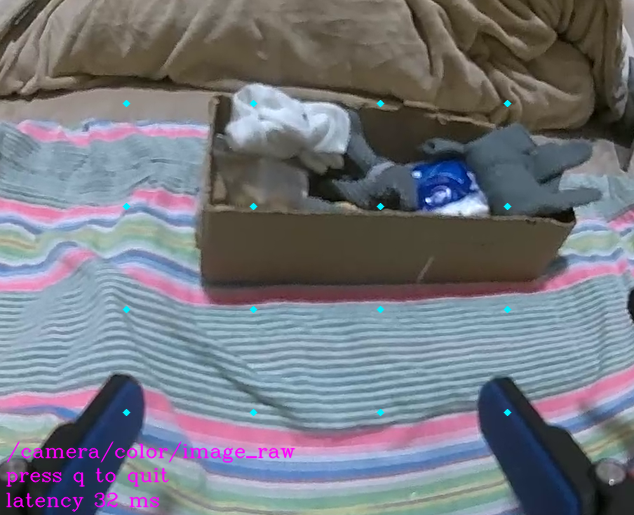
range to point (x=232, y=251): 243 millimeters.
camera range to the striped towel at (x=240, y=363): 222 millimeters.
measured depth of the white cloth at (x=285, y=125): 260 millimeters.
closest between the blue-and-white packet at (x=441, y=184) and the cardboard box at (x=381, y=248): The cardboard box.
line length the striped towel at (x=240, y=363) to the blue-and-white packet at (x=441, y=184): 187 millimeters.
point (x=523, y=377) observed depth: 252 millimeters.
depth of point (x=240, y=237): 234 millimeters.
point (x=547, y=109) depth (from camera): 570 millimeters.
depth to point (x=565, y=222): 272 millimeters.
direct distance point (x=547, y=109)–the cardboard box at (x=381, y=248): 500 millimeters.
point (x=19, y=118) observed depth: 408 millimeters.
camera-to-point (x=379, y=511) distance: 204 millimeters.
